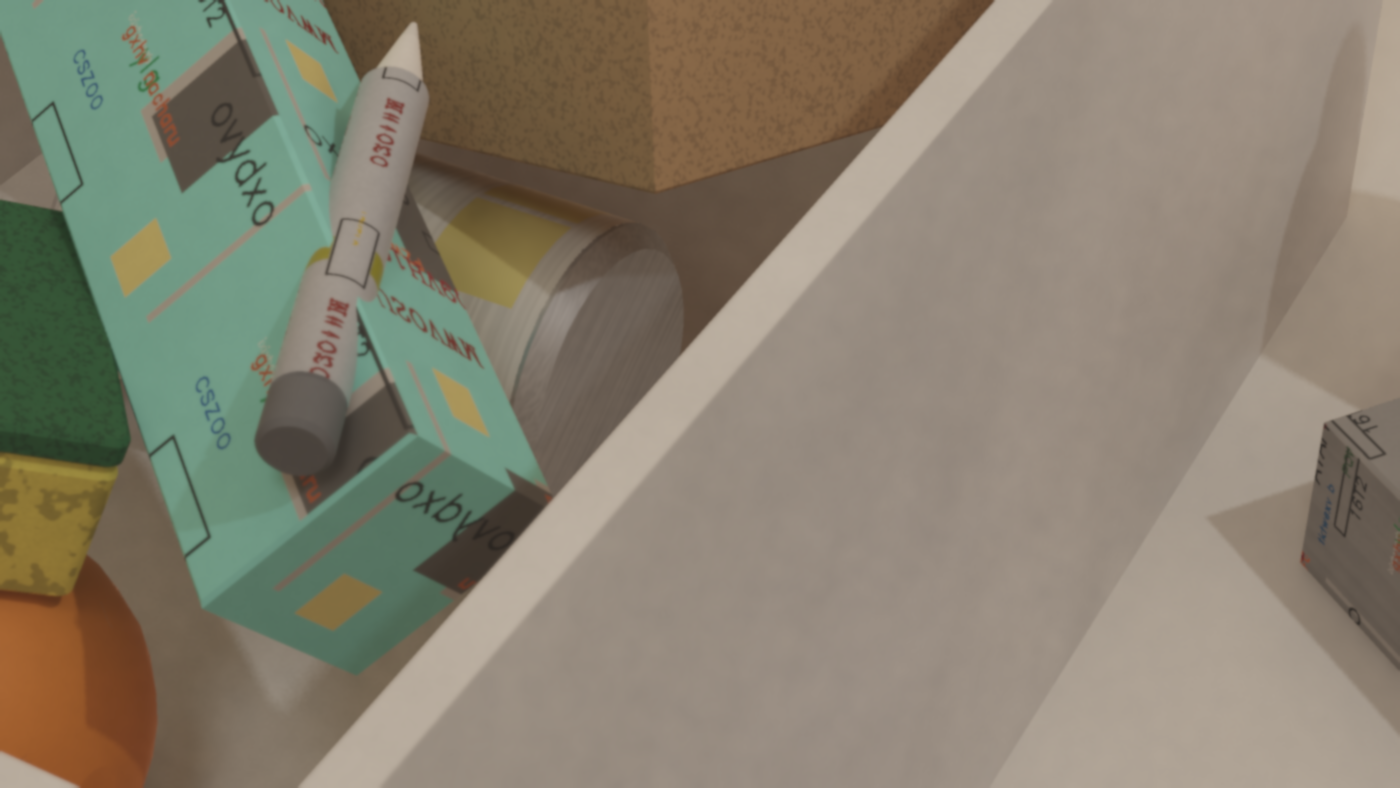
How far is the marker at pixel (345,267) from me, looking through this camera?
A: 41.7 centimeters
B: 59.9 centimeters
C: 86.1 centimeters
A: 41.7 centimeters
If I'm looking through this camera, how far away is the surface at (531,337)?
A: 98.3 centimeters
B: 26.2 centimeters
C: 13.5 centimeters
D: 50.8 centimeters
D: 50.8 centimeters
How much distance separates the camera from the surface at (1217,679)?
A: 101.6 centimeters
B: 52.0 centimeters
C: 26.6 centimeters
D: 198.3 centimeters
B: 52.0 centimeters
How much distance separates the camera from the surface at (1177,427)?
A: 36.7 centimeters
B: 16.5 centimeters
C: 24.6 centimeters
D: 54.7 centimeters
D: 54.7 centimeters
